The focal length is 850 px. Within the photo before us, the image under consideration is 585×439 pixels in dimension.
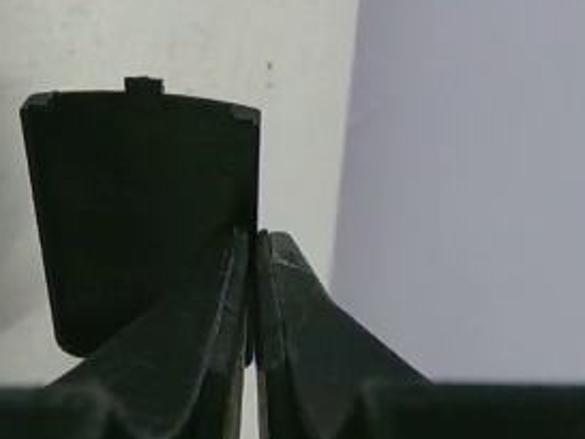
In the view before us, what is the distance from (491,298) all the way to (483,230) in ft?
0.150

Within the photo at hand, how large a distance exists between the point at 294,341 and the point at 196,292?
2.1 centimetres

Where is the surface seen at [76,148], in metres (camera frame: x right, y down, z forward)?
(-0.036, -0.012, 0.139)

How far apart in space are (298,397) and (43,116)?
0.260ft

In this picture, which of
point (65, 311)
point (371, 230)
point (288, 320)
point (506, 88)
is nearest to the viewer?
point (288, 320)

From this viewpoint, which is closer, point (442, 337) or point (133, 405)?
point (133, 405)

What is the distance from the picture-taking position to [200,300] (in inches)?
4.19

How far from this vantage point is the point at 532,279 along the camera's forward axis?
21.68 inches

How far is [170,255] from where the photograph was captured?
152 millimetres

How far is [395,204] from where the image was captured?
56.3 cm

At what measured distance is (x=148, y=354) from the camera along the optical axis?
0.089 metres

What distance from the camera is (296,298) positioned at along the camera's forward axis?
108mm

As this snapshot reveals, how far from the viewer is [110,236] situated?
0.490 ft

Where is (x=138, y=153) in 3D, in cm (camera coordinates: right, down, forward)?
(-2.6, -1.1, 13.9)

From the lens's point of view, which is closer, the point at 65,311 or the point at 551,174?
the point at 65,311

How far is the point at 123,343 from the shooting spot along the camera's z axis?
93 millimetres

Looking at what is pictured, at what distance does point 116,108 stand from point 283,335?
2.23 inches
